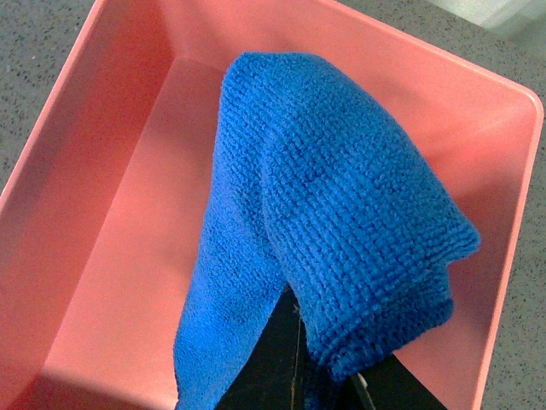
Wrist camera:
**Need depth of the salmon-pink bin at (95, 221) from the camera. Round it.**
24 cm

**Which of point (500, 181) or the bright blue towel at (324, 206) is the shorter distance from the camera?**
the bright blue towel at (324, 206)

**Given point (394, 301) and point (485, 49), return the one closer to the camera.**
point (394, 301)

